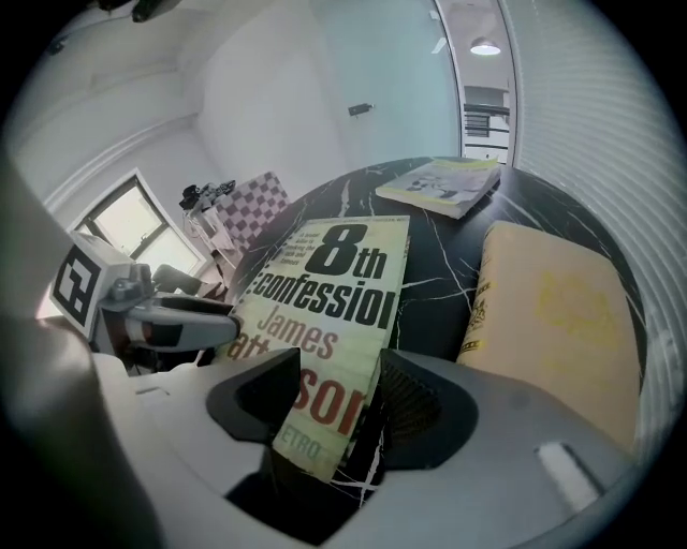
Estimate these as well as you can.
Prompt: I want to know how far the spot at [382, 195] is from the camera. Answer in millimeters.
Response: 320 mm

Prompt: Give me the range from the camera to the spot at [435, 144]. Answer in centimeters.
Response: 110.7 cm

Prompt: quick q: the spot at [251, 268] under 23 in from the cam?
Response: yes

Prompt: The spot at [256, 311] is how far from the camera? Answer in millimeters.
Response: 153 mm

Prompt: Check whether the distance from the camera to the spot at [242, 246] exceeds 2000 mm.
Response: no

